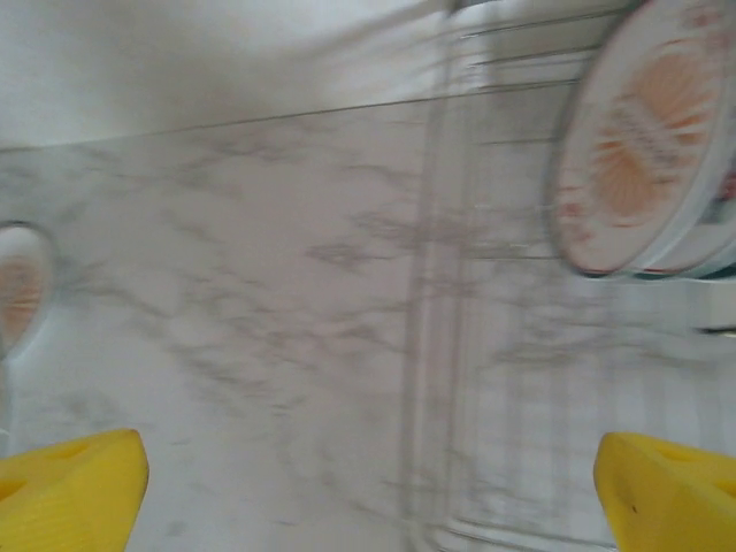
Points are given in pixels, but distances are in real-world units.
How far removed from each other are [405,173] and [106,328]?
0.36 metres

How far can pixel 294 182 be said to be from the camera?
0.48 metres

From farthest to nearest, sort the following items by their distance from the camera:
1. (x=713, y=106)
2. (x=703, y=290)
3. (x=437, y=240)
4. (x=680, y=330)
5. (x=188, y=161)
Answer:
(x=188, y=161)
(x=437, y=240)
(x=680, y=330)
(x=703, y=290)
(x=713, y=106)

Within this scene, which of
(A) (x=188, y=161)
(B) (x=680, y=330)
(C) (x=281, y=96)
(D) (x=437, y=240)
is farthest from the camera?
(A) (x=188, y=161)

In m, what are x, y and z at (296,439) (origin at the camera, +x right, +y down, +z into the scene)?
(-0.061, 0.137, 0.386)

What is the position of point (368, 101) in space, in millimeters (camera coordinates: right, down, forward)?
(1, -188, 478)

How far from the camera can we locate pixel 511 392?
1.145 feet

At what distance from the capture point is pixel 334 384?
39.3 cm

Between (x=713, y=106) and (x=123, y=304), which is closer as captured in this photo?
(x=713, y=106)

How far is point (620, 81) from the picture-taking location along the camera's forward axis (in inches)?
12.09

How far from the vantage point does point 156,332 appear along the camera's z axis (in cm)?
46.6

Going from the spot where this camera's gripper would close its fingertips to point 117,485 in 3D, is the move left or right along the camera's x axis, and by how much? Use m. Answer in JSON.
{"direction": "left", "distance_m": 0.047}

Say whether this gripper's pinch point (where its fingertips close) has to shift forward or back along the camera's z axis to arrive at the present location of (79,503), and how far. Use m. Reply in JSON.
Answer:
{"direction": "back", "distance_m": 0.019}

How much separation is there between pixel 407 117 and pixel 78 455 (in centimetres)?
44.1

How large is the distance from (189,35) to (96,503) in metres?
0.44

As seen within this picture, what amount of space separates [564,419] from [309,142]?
1.190 ft

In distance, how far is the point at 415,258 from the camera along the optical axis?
0.41 m

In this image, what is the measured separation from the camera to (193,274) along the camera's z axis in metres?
0.48

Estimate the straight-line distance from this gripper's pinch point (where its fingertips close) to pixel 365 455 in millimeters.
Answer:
292

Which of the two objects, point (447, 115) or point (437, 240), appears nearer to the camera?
point (437, 240)

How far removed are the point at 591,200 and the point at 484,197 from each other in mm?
100

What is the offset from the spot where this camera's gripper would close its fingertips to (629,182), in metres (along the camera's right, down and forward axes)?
(0.167, -0.099, 0.195)

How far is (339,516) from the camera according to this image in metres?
0.35

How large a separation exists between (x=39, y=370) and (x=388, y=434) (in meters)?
0.40

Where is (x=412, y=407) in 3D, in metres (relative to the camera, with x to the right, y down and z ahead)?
(0.036, 0.104, 0.367)

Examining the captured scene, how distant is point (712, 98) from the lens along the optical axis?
0.23 metres

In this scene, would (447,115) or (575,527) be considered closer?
(575,527)
